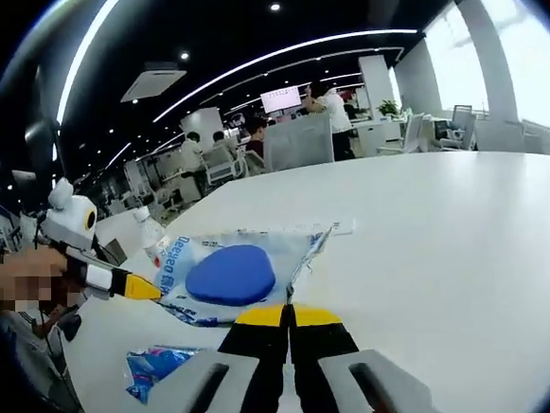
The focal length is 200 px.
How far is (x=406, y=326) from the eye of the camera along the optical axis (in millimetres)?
165

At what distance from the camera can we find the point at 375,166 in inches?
28.44

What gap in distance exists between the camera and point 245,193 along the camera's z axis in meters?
0.845

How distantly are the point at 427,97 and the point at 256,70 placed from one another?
3.988m

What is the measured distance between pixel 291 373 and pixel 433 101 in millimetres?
4406

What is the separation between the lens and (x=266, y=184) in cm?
88.7

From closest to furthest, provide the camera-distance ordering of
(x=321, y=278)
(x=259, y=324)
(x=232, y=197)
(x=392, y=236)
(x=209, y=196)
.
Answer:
(x=259, y=324), (x=321, y=278), (x=392, y=236), (x=232, y=197), (x=209, y=196)

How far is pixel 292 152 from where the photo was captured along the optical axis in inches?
44.06

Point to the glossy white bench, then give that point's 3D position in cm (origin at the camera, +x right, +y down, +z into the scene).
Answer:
[437, 230], at (30.5, 4.2, 28.4)

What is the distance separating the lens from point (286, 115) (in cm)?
318.4

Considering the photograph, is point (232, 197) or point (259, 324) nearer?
point (259, 324)

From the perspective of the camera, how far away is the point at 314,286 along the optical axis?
0.920ft

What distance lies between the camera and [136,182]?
468.0cm

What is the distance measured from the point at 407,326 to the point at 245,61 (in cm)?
459.3

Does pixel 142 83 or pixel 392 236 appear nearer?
pixel 392 236

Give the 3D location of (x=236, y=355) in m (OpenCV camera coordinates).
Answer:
(-0.015, 0.056, 0.059)

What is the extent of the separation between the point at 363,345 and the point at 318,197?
0.459 metres

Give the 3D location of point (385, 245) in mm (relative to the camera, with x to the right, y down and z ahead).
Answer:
(193, 67, 307)
